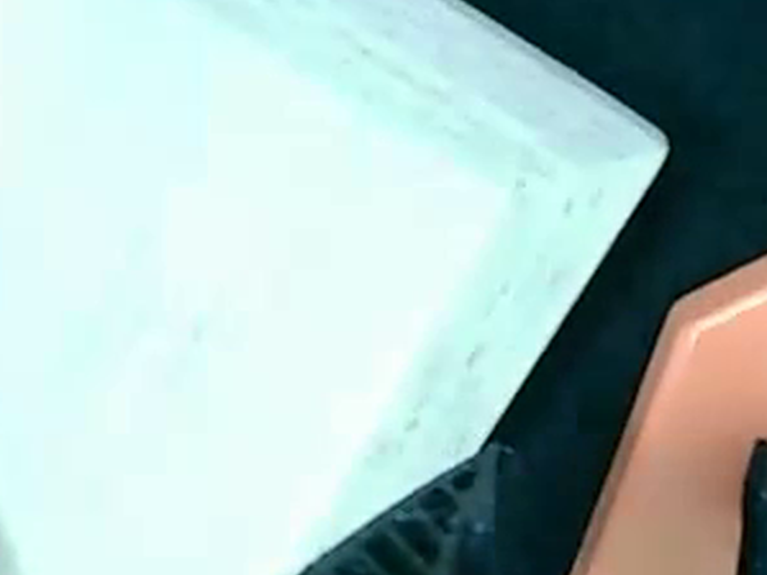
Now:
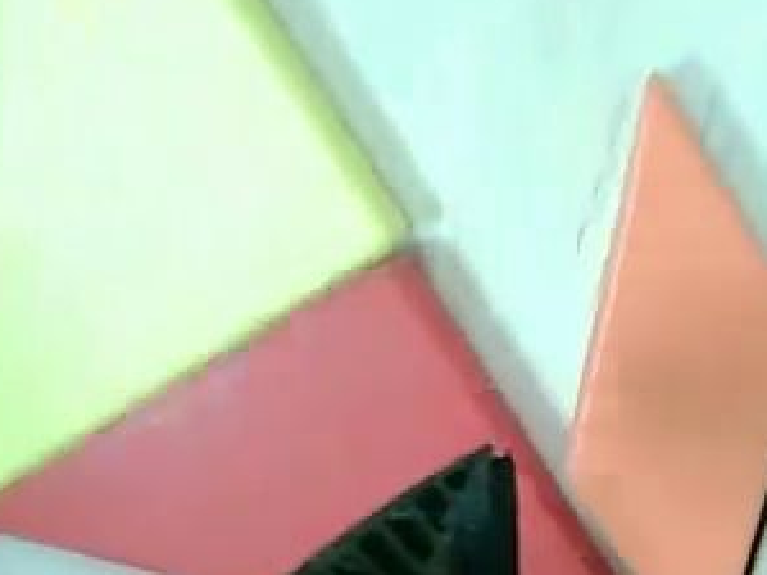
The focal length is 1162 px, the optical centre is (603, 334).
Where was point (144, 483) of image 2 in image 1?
out of view
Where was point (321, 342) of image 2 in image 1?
out of view
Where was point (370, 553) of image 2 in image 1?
on the gripper
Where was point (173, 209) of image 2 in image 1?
out of view
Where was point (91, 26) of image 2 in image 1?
out of view
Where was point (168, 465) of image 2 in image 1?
out of view
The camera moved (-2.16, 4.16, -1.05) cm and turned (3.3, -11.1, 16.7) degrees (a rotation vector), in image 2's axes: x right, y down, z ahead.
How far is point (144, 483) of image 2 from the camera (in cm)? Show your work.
Same point in image 1: out of view, so can't triangulate
Estimated depth ≈ 15.1 cm
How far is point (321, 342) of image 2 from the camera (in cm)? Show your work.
Same point in image 1: out of view, so can't triangulate
Estimated depth ≈ 14.5 cm
